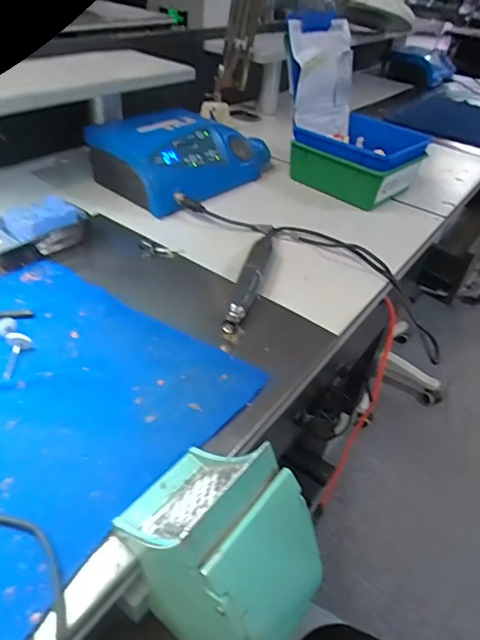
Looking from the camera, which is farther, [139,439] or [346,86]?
[346,86]

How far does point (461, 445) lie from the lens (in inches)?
60.74

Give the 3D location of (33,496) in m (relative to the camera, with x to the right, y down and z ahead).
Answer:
(-0.135, 0.115, 0.294)

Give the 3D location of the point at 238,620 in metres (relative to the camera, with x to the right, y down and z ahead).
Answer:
(-0.001, 0.150, 0.225)

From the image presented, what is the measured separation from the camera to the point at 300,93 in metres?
0.683

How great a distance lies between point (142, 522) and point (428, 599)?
1067mm

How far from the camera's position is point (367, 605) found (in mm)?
1026

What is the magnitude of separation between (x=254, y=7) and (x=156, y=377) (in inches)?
29.93

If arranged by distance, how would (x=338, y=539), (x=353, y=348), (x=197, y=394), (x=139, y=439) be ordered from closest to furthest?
(x=139, y=439) → (x=197, y=394) → (x=353, y=348) → (x=338, y=539)

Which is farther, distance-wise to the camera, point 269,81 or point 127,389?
point 269,81

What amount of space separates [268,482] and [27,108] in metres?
0.662

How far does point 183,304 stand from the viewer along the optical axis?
494 mm

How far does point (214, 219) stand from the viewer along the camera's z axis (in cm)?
59.7

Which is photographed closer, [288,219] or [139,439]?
[139,439]

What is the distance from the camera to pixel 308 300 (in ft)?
1.603

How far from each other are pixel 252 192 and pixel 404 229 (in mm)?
258

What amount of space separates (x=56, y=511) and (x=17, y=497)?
28mm

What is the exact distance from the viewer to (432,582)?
1104mm

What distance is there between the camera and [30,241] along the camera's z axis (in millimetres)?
485

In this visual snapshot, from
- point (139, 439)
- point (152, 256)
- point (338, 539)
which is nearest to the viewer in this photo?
point (139, 439)

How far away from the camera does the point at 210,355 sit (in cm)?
41.0

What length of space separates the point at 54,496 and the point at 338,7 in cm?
119.4

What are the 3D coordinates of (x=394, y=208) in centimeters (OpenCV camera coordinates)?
(24.9, -18.0, 72.4)
